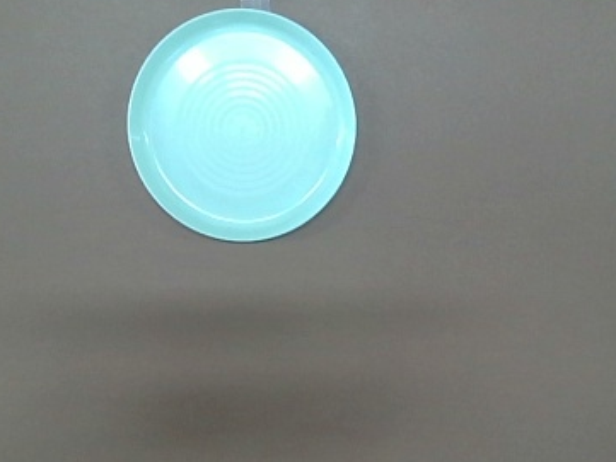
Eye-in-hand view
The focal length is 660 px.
1. Distance of the spot at pixel column 265, row 33 from the lens in cm? No need to be exact.
roughly 55 centimetres
2. Could you estimate how far the spot at pixel column 523, row 287 is from the camera in cm? No need to be exact.
roughly 59 centimetres
3. Find the distance between the spot at pixel column 541, row 357 and the camera. [cm] No need to be exact.
roughly 60 centimetres
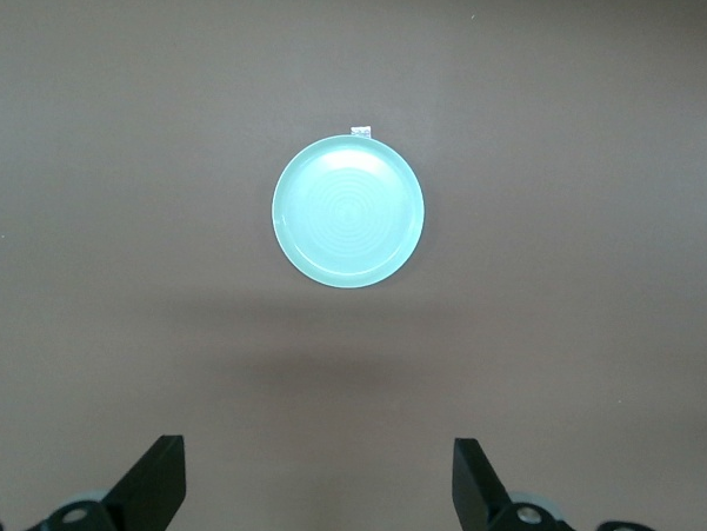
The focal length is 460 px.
4. Distance of the spot at pixel column 575, row 366 from the lens in cm? No need to be exact.
roughly 61 centimetres
5. Could you estimate how far the spot at pixel column 555, row 306 is from the camera in cm? No need to be exact.
roughly 60 centimetres
6. Find the distance between the spot at pixel column 485, row 113 and the camera. [cm] No need to be exact.
roughly 56 centimetres
